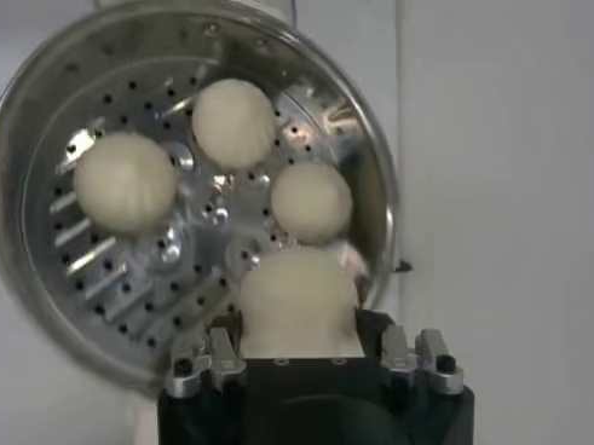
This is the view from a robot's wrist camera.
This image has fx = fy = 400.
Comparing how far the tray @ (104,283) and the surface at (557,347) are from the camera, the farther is the surface at (557,347).
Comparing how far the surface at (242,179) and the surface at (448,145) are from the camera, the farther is the surface at (448,145).
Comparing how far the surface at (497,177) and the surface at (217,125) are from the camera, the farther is the surface at (497,177).
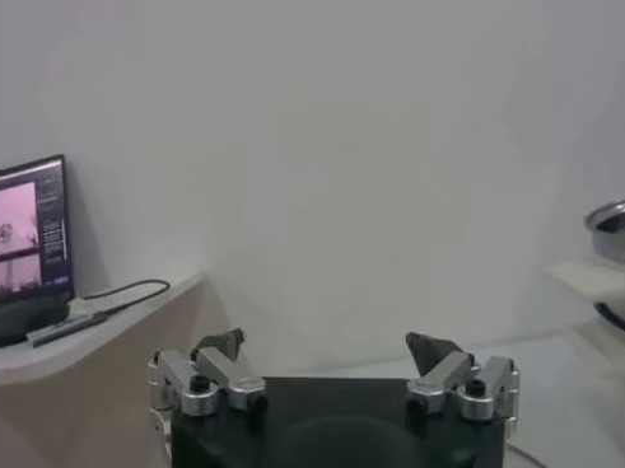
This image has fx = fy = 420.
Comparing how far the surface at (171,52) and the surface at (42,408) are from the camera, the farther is the surface at (42,408).
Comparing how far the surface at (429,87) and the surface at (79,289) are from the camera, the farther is the surface at (79,289).
